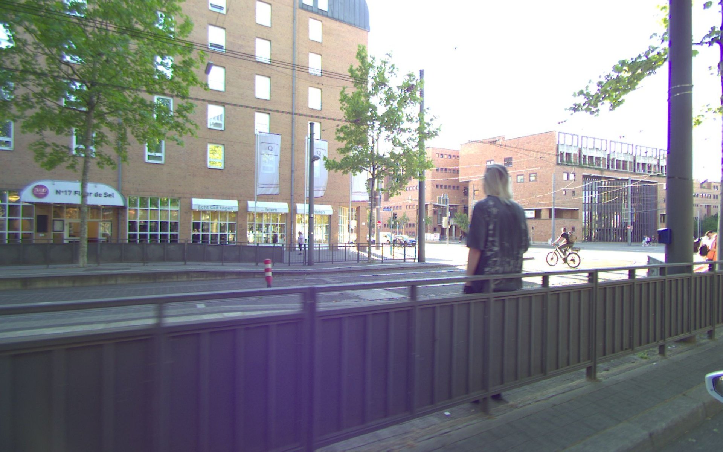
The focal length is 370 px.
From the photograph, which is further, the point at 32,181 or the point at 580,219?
the point at 580,219

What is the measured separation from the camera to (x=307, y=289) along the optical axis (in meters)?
9.79

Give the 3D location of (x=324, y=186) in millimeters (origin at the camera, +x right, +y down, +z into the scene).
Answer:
(-3435, -3464, 31590)

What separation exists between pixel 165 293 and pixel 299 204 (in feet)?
70.8

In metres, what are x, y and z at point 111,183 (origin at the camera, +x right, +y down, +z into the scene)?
(-16.32, -2.80, 23.94)

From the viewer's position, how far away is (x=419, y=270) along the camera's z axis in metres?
14.7

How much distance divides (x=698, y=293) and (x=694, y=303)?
142 millimetres

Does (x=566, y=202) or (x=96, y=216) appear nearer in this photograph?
(x=96, y=216)

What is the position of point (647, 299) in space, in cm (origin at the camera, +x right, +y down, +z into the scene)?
(312, 75, 408)

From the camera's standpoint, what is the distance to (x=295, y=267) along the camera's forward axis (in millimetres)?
13821

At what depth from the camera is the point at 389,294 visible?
9.15 m

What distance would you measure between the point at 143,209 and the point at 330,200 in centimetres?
1385

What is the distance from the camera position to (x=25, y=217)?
2653 cm

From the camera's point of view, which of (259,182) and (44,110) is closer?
(44,110)

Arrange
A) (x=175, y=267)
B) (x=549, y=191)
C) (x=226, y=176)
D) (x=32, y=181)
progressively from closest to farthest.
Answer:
(x=175, y=267), (x=32, y=181), (x=226, y=176), (x=549, y=191)

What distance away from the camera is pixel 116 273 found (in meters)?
10.9

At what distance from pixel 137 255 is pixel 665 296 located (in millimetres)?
15563

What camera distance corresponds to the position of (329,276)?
12.5 m

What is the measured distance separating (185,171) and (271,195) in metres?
6.26

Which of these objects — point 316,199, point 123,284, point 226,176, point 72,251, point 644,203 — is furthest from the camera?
point 644,203

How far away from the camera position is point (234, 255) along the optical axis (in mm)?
15772

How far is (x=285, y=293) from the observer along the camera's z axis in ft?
30.5

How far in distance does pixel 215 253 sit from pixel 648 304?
1469cm
